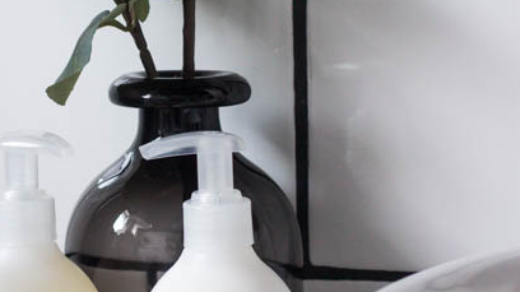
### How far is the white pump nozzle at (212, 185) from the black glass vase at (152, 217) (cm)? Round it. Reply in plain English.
The direct distance between the white pump nozzle at (212, 185) and the black glass vase at (152, 217) works out to 6 cm.

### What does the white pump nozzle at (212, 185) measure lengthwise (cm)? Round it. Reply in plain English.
The longest visible dimension of the white pump nozzle at (212, 185) is 5 cm.

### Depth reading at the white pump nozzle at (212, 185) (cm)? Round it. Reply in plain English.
The estimated depth of the white pump nozzle at (212, 185) from the camera is 83 cm.

